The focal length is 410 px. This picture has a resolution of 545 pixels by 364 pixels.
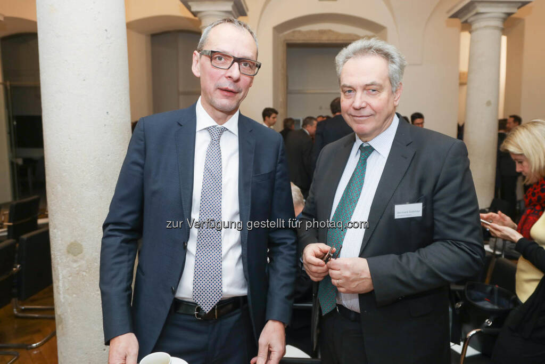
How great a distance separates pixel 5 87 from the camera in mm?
8789

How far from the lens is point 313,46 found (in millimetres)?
10266

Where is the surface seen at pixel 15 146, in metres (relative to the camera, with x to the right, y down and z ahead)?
(-5.85, -0.80, 9.25)

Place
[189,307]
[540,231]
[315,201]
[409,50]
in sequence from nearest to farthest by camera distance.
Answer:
[189,307], [315,201], [540,231], [409,50]

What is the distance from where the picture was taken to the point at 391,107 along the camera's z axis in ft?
5.01

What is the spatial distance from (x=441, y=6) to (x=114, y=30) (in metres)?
8.47

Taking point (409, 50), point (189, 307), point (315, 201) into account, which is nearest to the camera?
point (189, 307)

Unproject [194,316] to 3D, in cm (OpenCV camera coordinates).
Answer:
(-27, 46, 141)

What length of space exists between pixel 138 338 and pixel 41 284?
2473mm

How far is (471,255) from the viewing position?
1394 mm

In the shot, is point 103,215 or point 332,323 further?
point 103,215

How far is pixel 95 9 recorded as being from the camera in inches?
72.5

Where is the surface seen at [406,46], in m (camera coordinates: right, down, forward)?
(2.86, -2.90, 8.69)

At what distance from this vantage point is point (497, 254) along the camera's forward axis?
11.2 feet

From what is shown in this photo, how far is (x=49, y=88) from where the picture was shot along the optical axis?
187cm

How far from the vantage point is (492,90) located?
6203mm

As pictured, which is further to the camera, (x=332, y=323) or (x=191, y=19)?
(x=191, y=19)

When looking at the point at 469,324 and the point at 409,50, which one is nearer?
the point at 469,324

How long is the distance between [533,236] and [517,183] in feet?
21.3

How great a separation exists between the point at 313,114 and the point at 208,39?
35.6ft

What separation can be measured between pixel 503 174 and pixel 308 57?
6737 millimetres

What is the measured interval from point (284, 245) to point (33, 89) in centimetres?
1010

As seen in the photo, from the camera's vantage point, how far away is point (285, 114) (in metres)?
9.68
